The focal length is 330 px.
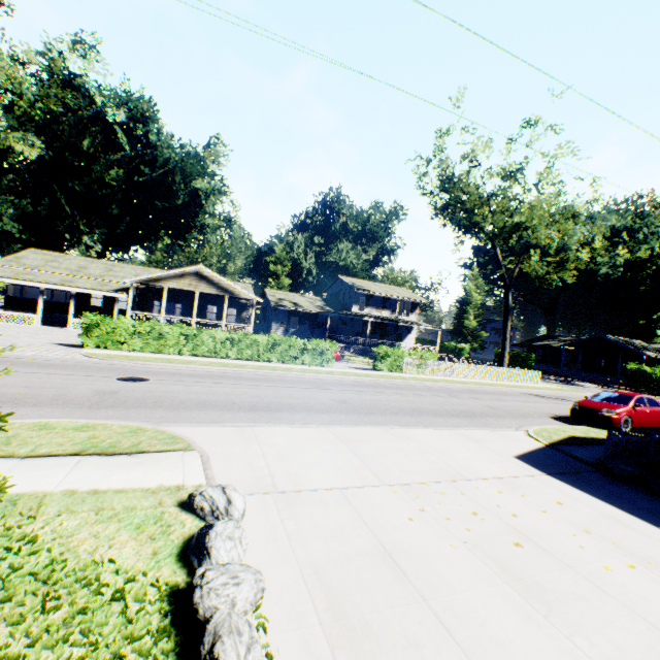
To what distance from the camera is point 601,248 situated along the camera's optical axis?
29.4 metres

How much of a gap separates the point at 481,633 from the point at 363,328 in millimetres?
40220

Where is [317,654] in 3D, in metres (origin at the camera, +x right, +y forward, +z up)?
(-0.12, 2.96, -2.91)

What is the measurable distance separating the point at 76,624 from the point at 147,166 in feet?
202

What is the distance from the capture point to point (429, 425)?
1123cm

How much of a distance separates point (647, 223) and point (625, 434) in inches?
3005

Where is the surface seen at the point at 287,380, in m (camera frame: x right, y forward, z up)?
(-2.14, 16.53, -2.51)

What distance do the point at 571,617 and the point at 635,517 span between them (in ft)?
13.8

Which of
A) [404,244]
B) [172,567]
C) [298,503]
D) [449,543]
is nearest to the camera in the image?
[172,567]

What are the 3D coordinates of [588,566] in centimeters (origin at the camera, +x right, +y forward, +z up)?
(369, 472, -338)

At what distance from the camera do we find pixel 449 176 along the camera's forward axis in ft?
95.9

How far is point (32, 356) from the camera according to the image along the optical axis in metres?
14.1

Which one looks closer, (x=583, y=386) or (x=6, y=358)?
(x=6, y=358)

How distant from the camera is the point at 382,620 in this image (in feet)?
11.2

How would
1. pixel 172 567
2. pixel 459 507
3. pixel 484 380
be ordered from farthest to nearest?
pixel 484 380
pixel 459 507
pixel 172 567

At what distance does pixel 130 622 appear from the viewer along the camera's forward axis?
3.03 m

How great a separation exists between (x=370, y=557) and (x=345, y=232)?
60810mm

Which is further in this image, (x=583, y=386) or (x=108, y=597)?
(x=583, y=386)

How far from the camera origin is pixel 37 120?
24.7 m

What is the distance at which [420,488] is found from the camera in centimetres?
650

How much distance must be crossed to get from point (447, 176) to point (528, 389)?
756 inches

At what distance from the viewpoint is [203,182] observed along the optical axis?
53.7 metres

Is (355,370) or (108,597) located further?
(355,370)
